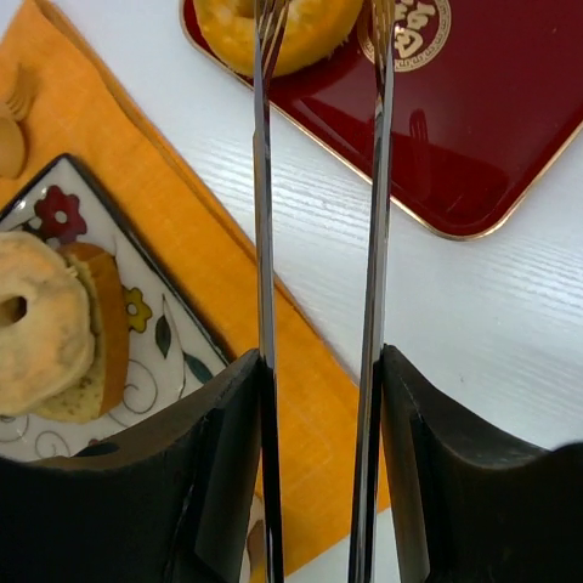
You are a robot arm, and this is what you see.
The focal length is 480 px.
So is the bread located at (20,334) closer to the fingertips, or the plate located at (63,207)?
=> The bread.
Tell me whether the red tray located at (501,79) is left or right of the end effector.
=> Right.
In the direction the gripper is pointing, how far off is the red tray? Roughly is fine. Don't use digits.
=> Eighteen centimetres.
